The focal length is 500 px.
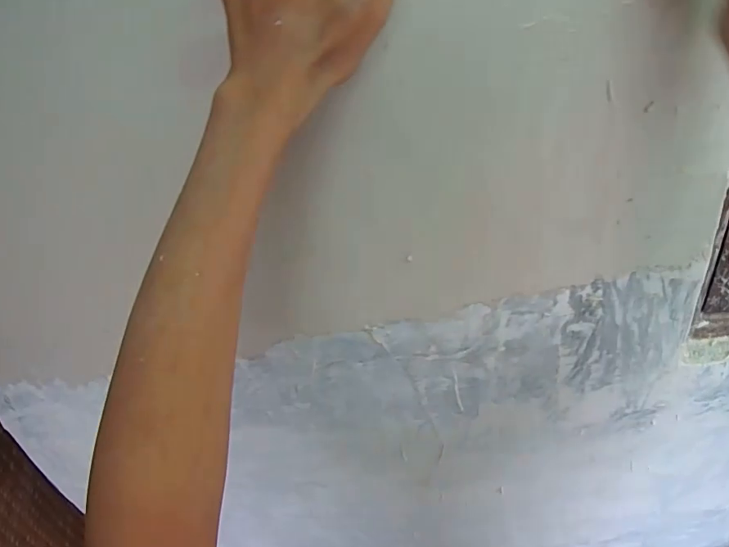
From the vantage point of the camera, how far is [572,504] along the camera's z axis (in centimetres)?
59.5

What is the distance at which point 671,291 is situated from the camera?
374mm

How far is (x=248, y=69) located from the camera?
0.24 m

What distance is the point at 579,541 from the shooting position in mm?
675

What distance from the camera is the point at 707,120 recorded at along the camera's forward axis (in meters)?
0.29

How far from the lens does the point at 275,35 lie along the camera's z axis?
23.4cm

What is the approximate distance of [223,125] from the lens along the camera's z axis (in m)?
0.23

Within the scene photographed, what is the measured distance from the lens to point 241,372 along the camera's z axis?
18.47 inches
